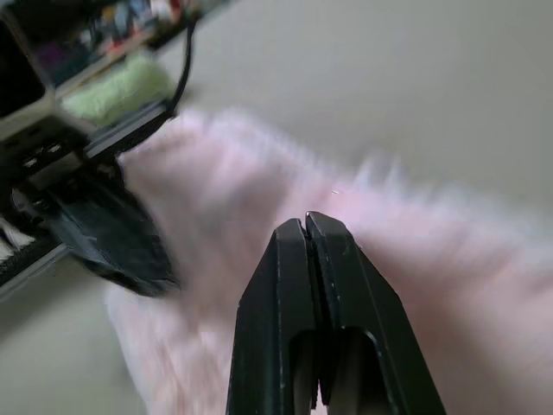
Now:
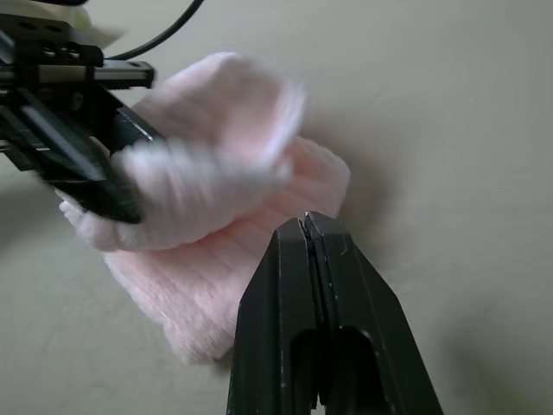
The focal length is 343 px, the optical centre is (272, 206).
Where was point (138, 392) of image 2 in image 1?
out of view
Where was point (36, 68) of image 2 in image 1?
moved
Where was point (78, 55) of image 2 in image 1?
moved
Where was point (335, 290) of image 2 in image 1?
on the gripper
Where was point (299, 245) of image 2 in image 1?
on the gripper
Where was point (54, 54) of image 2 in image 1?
moved
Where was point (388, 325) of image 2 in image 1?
on the gripper
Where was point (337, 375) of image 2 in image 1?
on the gripper
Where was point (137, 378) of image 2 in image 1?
out of view
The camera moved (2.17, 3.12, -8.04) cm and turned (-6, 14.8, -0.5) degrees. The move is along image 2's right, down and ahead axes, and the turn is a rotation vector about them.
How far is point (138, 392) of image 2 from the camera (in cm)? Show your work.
In image 1: out of view, so can't triangulate
Depth by eye ~ 15.9 cm
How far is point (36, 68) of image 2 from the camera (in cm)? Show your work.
In image 1: it moved, so can't triangulate
Depth by eye ~ 14.0 cm
